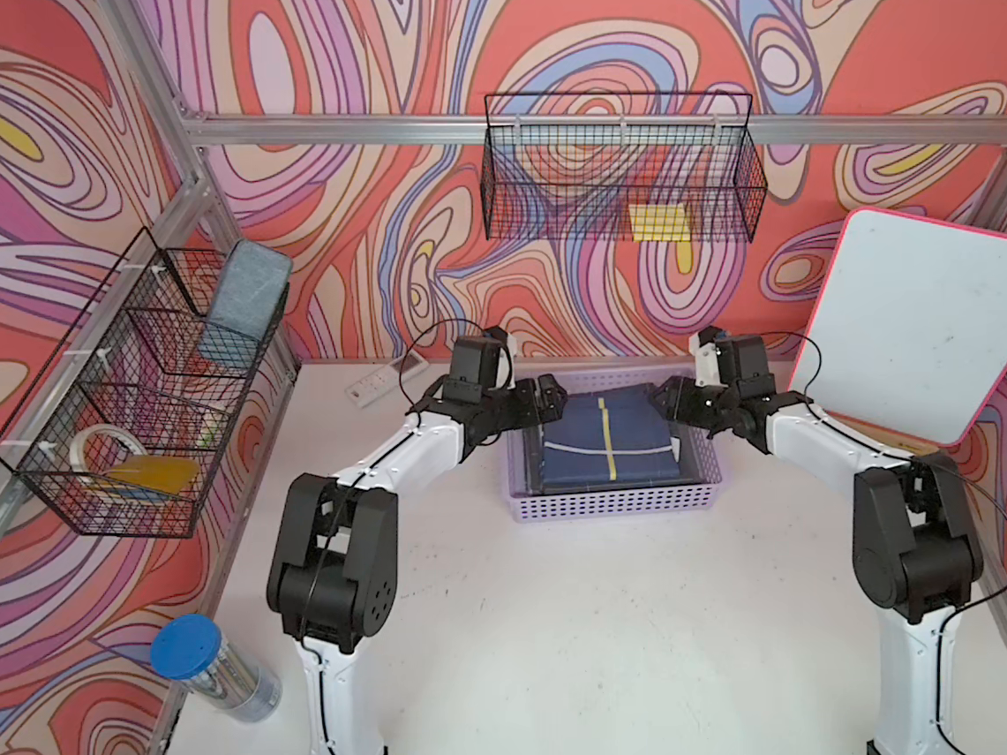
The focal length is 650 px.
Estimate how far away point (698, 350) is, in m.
0.951
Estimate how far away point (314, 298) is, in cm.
115.4
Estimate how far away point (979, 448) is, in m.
1.062
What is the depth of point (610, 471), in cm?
99.5
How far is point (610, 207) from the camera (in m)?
1.028
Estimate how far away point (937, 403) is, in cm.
96.4
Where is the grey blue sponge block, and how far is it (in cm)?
(253, 282), 82.2 cm
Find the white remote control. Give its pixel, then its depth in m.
(370, 388), 1.163 m
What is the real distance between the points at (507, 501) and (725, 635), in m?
0.360
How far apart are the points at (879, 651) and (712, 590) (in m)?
0.301
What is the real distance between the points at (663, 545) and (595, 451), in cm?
17.8
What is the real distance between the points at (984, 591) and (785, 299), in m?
0.559
